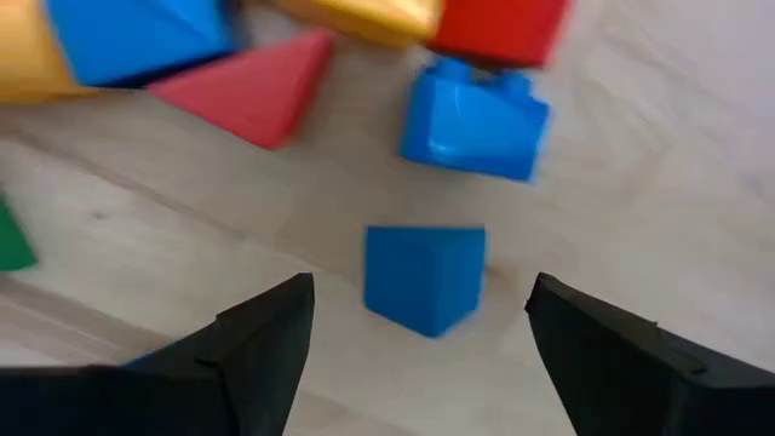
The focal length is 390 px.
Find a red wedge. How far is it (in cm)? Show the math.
Position in the image: (248, 89)
Opposite edges: (237, 54), (268, 148)
Apparent size = sqrt((268 - 237)^2 + (148 - 54)^2) = 99 px
Actual size ≈ 2.3 cm
Distance = focal length * actual size / apparent size = 390 * 2.3 / 99 = 9.1 cm
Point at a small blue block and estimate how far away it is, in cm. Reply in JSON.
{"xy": [423, 277], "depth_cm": 12.7}
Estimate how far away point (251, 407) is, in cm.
6.8
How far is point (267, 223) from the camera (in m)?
0.14
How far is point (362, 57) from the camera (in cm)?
11.9
